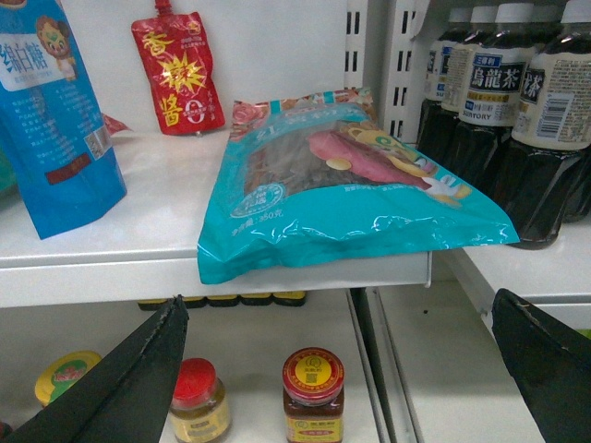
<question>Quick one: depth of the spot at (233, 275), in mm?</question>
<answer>~240 mm</answer>
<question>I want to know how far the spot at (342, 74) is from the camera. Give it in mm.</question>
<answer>~540 mm</answer>
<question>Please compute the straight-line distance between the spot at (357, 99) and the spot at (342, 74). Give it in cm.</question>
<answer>~4.5 cm</answer>
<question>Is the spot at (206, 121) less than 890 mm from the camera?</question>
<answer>yep</answer>
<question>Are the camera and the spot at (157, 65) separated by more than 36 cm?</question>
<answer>yep</answer>
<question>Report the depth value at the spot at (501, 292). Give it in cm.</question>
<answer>~9.6 cm</answer>
